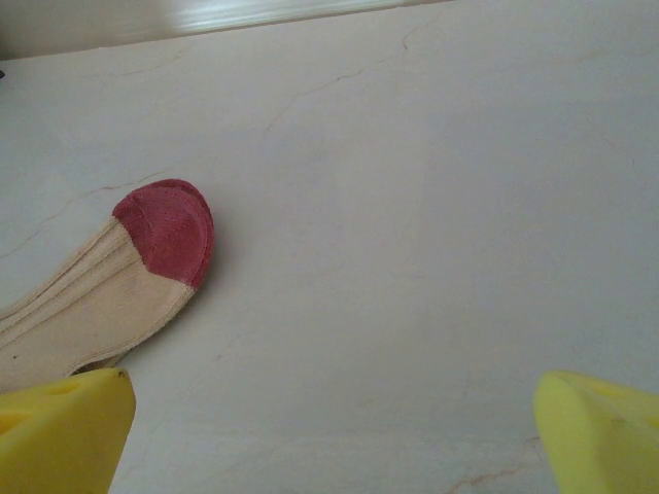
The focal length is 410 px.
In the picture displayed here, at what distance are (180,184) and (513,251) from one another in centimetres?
17.6

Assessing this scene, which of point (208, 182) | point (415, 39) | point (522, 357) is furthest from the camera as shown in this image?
point (415, 39)

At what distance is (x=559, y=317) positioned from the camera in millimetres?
167

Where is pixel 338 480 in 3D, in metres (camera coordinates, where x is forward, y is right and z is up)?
(0.143, 0.004, -0.083)

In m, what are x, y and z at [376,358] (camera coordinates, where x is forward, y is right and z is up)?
(0.169, 0.020, -0.047)

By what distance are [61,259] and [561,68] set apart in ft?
1.14

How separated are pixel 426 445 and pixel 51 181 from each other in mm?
297

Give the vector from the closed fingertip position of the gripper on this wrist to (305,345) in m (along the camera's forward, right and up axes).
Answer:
(0.083, -0.011, -0.009)

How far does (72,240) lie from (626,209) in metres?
0.30

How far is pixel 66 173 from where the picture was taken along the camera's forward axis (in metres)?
0.29

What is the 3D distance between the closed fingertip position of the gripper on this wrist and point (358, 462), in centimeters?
6.9

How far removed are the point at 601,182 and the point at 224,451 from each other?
0.724 feet

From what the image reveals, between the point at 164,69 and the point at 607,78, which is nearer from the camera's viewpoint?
the point at 607,78

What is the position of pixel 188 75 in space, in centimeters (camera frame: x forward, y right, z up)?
(35.5, -12.2, 15.1)

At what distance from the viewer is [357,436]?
151mm

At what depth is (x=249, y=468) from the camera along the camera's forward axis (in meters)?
0.15

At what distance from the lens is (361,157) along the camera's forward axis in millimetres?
249

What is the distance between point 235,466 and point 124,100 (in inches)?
12.53

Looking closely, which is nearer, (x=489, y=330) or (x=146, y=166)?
(x=489, y=330)

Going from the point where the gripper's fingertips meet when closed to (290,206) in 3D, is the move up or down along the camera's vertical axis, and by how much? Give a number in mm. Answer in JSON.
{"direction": "up", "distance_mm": 57}

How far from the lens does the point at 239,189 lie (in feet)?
0.81

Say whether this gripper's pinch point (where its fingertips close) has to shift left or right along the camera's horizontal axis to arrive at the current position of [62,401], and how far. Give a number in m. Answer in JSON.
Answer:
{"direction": "left", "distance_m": 0.050}

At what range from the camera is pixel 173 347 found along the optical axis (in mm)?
187

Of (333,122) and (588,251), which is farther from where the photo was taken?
(333,122)

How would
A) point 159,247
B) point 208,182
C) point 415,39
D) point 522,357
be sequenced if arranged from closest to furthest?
point 522,357 → point 159,247 → point 208,182 → point 415,39

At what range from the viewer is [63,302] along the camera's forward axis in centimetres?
21.2

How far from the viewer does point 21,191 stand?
0.28m
